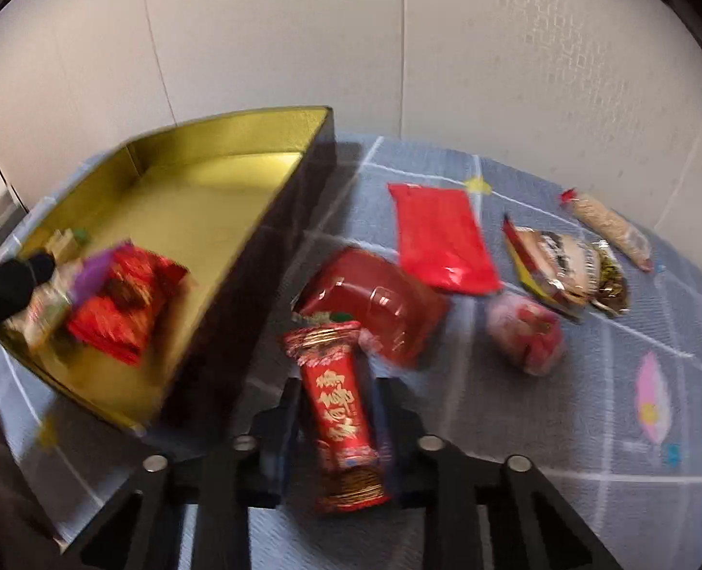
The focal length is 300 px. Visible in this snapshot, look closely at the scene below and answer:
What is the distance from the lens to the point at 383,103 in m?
0.302

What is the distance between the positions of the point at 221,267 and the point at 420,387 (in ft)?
0.448

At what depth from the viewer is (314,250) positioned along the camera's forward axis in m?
0.181

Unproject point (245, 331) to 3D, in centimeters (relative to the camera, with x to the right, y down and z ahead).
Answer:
(-4.5, 1.9, 11.9)

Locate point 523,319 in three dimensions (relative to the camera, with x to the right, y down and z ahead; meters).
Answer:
(0.077, 0.014, 0.115)

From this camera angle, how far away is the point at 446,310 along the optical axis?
0.487 feet

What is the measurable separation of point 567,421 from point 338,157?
0.272 m

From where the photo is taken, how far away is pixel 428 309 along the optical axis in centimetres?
12.6

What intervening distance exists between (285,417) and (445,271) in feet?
0.352

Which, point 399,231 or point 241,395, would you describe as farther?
point 399,231

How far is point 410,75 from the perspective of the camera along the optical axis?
26.5 cm

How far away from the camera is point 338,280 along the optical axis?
12.8cm

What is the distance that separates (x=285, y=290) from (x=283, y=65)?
1.034 feet

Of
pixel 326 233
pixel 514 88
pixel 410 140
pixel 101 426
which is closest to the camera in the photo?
pixel 101 426

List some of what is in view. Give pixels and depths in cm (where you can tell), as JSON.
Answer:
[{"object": "brown bag", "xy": [565, 267], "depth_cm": 12.9}, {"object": "flat red packet", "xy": [439, 238], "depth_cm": 16.5}, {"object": "pale bar", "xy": [608, 228]}, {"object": "gold tin", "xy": [222, 165], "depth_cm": 27.1}, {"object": "blue checked tablecloth", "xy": [555, 431], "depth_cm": 10.3}, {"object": "dark red pouch", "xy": [376, 300], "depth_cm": 12.1}]

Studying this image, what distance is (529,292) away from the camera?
152 mm

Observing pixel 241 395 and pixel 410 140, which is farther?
pixel 410 140

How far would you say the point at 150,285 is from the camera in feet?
0.456
